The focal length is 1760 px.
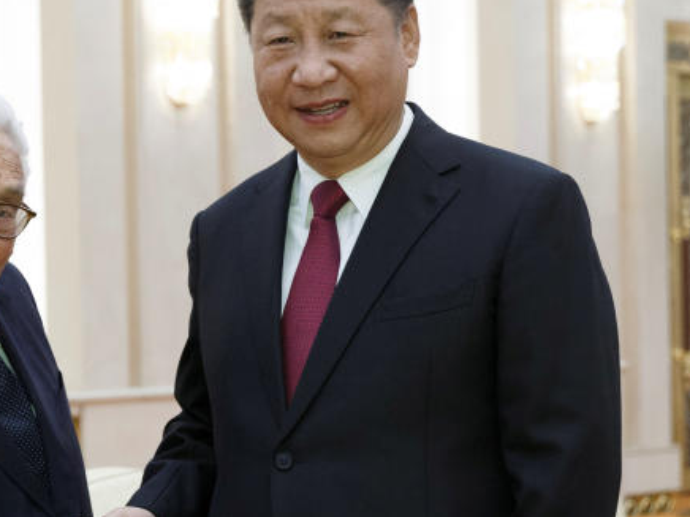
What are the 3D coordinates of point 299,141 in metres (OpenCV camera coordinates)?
(-0.06, -0.15, 2.20)

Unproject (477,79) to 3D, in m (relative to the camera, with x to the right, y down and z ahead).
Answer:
(0.79, -1.08, 10.75)

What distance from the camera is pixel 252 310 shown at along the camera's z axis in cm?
222

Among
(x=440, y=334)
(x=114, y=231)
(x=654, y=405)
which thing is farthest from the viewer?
(x=654, y=405)

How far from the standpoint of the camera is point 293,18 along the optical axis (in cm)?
216

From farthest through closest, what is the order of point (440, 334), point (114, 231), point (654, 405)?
point (654, 405) → point (114, 231) → point (440, 334)

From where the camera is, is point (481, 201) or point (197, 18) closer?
point (481, 201)

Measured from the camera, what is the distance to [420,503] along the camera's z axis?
207cm

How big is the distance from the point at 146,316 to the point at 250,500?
668cm

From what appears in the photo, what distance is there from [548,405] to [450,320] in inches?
6.0

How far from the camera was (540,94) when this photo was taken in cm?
1072

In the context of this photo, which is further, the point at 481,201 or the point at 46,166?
the point at 46,166

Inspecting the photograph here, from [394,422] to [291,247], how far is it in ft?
1.06

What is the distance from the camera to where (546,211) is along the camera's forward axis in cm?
213

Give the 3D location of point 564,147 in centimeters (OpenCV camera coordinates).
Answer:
(132, -67, 1082)

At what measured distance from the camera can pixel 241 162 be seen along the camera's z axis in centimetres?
945

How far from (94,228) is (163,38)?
3.45ft

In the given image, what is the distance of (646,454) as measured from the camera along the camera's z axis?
1108 cm

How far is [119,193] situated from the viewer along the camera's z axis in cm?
872

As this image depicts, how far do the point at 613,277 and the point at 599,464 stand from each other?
924 cm

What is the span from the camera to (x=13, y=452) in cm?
221

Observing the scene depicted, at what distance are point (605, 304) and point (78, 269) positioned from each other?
21.6ft
